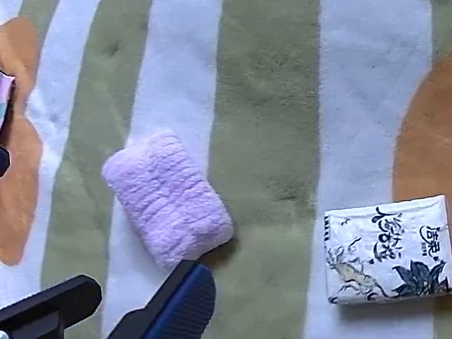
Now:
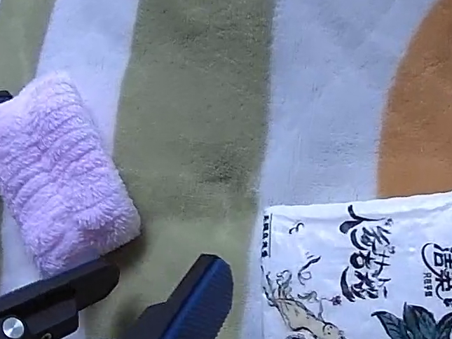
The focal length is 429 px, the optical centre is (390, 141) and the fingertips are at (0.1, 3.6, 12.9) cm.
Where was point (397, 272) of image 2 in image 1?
[406, 243]
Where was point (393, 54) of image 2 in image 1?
[398, 114]
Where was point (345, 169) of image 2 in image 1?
[372, 187]
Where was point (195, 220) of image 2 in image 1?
[272, 225]
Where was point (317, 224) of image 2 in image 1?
[358, 219]
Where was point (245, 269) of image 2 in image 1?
[309, 252]
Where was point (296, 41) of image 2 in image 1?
[335, 107]
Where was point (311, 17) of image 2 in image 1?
[344, 91]
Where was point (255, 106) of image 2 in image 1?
[311, 150]
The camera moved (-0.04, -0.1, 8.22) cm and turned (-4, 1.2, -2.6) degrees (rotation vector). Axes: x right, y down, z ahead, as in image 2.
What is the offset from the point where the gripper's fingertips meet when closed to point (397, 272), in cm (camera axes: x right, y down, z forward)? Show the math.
Match in image 1: (406, 243)
Lens distortion: small
Corrected for the turn = (406, 243) rotated by (4, -1.2, 2.6) degrees = (393, 212)
Parallax in y = 212 − 272 = -60 px
Pixels from centre = 212 − 141 = 71 px
Depth = (focal length × move down − pixels from centre × move ahead) / parallax = (429 × (-0.1) − 71 × 8.22) / (-60) = (-42.9 − 583.62) / (-60) = -626.52 / (-60) = 10.4 cm
Right of the camera = (x − centre x) × depth / focal length = (397 − 390) × 10.4 / 429 = 0.2 cm
Down from the camera = (y − centre y) × depth / focal length = (272 − 141) × 10.4 / 429 = 3.2 cm
From the fingertips = (right, down, depth) − fingertips = (0.2, 3.2, 10.4) − (0.1, 3.6, 12.9) = (0.1, -0.4, -2.5) cm
Between the fingers? yes
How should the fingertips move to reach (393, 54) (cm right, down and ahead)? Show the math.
Match in image 1: (398, 114)
Lens distortion: small
Corrected for the turn = (398, 114) rotated by (4, -1.2, 2.6) degrees = (391, 84)
Parallax in y = 84 − 54 = 30 px
Pixels from centre = 84 − 141 = -57 px
Depth = (focal length × move down − pixels from centre × move ahead) / parallax = (429 × (-0.1) − (-57) × 8.22) / 30 = (-42.9 − (-468.54)) / 30 = 425.64 / 30 = 14.2 cm
Right of the camera = (x − centre x) × depth / focal length = (393 − 390) × 14.2 / 429 = 0.1 cm
Down from the camera = (y − centre y) × depth / focal length = (54 − 141) × 14.2 / 429 = -2.9 cm
From the fingertips = (right, down, depth) − fingertips = (0.1, -2.9, 14.2) − (0.1, 3.6, 12.9) = (0.0, -6.5, 1.3) cm
Between the fingers? no
